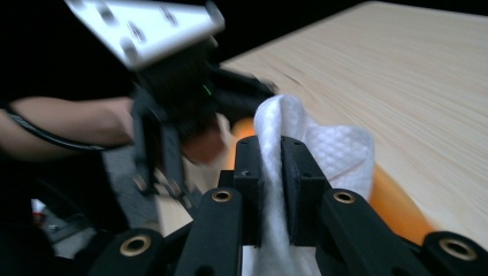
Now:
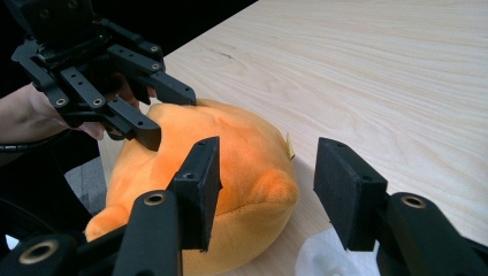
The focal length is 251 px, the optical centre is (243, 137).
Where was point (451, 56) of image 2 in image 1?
out of view
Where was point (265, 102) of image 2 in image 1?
hidden
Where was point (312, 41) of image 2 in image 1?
[395, 86]
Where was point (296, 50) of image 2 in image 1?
[376, 92]
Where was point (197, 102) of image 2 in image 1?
moved
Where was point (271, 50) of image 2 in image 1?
[345, 85]
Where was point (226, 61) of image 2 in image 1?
[292, 86]
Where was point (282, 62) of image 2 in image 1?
[359, 104]
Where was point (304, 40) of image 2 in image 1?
[385, 82]
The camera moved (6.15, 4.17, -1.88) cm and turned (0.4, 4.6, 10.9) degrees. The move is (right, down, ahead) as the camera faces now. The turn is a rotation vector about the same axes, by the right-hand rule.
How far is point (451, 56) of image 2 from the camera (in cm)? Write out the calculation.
Same point in image 1: out of view, so can't triangulate
Depth by eye: about 25.8 cm
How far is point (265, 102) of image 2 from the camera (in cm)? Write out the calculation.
Same point in image 1: hidden, so can't triangulate
Depth by eye: about 31.3 cm
